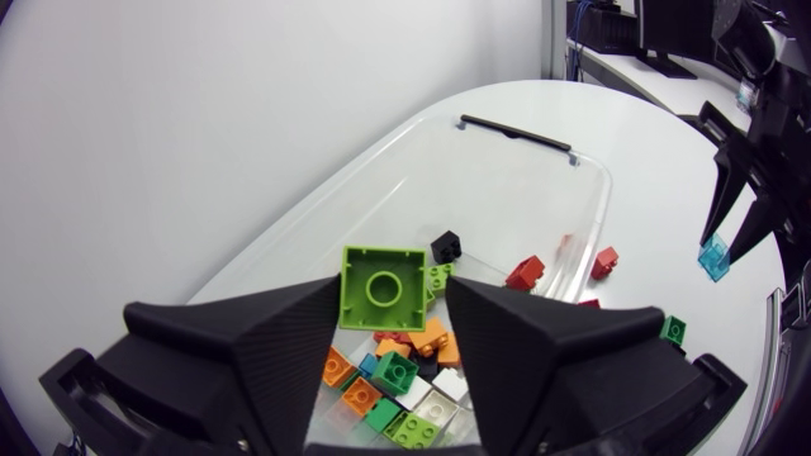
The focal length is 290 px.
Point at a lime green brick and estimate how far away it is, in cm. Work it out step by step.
Position in the image: (383, 288)
Opposite edges: (382, 329), (386, 248)
Size in the image = √((386 − 382)² + (329 − 248)²) = 81 px
Actual size ≈ 3.4 cm
Distance from the camera = focal length × actual size / size in the image = 290 × 3.4 / 81 = 12.2 cm
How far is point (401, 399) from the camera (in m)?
0.22
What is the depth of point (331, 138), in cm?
52.7
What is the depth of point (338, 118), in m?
0.52
